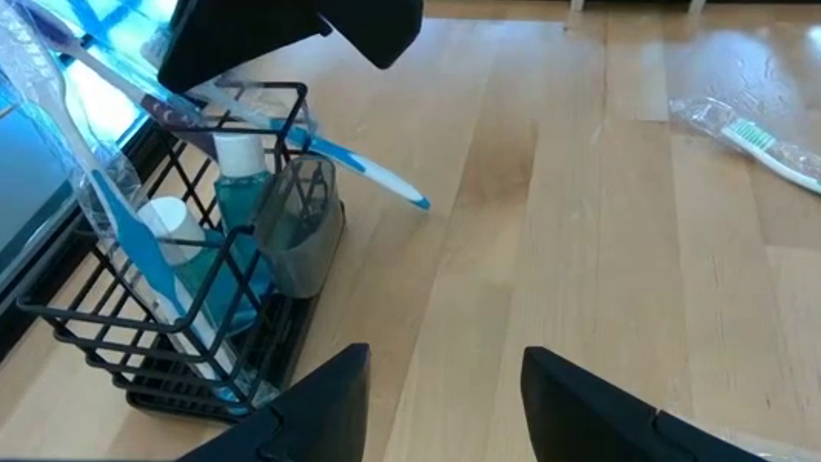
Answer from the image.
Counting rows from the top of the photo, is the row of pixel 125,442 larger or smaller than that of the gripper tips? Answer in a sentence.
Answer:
The row number is larger for pixel 125,442.
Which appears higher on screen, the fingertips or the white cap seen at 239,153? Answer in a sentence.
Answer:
The white cap seen at 239,153 is higher in the picture.
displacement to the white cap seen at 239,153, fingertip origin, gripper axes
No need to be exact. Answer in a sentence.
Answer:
In the end effector's own frame, reaching the white cap seen at 239,153 takes a move of 0.09 meters left, 0.03 meters up and 0.15 meters forward.
